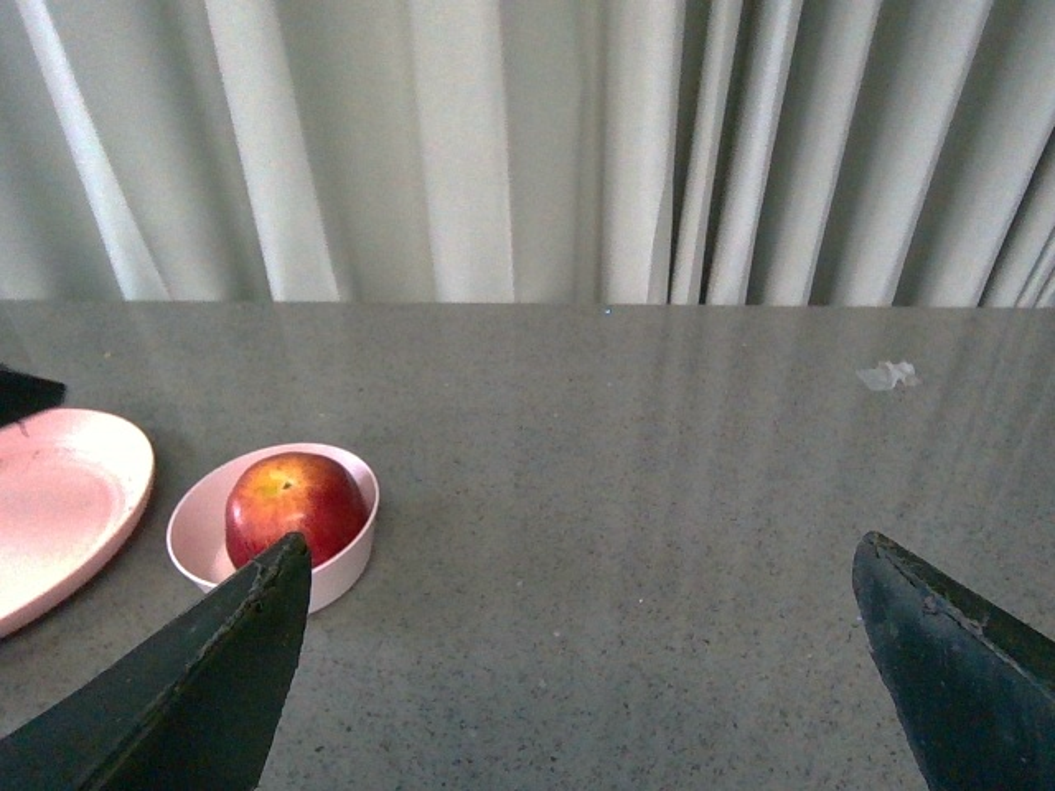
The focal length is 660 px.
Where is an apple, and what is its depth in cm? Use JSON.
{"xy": [294, 490], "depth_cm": 36.0}
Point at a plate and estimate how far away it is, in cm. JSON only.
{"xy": [75, 465], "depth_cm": 48.8}
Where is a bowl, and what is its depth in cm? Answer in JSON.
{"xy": [195, 544], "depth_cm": 38.6}
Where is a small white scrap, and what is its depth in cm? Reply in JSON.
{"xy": [884, 378], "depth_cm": 59.3}
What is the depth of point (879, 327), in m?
0.68
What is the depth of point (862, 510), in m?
0.44
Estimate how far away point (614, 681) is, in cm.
33.8
